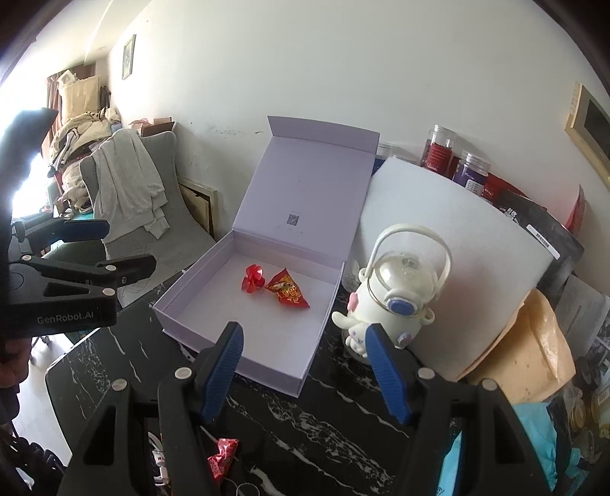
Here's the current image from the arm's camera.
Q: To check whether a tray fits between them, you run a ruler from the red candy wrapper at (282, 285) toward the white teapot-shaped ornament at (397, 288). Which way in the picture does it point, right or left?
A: right
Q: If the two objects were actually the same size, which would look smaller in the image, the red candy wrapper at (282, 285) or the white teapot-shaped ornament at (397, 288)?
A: the red candy wrapper
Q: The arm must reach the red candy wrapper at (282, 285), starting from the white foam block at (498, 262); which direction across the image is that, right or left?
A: left
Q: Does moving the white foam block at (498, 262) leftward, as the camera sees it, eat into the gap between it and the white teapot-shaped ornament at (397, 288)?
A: yes
